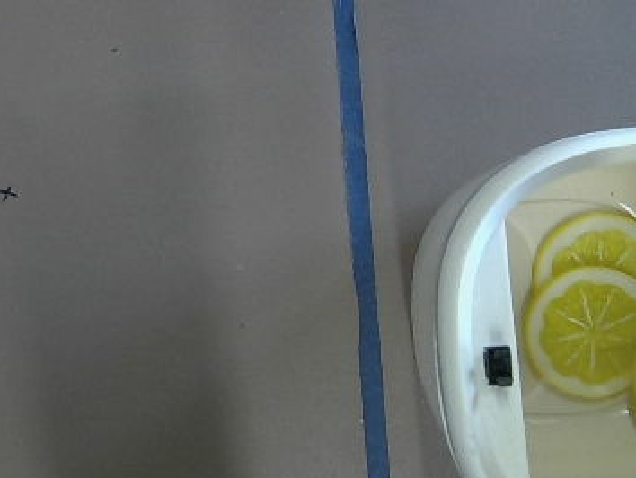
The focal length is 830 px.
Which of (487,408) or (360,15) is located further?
(360,15)

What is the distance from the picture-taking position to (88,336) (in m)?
0.390

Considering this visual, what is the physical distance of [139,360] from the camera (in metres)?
0.390

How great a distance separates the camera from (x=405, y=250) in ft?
1.278

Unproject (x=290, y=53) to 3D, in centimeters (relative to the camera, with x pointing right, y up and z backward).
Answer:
(-1.3, 8.7, -38.7)

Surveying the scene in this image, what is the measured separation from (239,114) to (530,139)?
0.441 ft

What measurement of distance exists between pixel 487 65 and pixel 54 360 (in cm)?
24.6

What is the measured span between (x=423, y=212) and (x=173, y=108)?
127 mm

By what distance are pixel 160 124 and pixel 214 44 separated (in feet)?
0.150

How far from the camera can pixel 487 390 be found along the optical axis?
25.9 cm

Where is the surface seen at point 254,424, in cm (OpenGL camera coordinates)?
(-3.0, -8.7, -39.1)

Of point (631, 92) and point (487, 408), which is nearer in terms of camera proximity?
point (487, 408)

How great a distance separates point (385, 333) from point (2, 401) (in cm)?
18.5

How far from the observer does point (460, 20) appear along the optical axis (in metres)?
0.387

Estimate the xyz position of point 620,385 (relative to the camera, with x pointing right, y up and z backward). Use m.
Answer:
(0.135, -0.065, -0.385)

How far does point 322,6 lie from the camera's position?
0.386 m

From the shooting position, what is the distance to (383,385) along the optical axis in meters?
0.391

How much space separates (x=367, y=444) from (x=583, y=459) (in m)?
0.096

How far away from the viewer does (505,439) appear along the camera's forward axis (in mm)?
261

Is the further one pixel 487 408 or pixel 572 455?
pixel 572 455

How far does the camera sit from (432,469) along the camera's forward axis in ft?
1.285
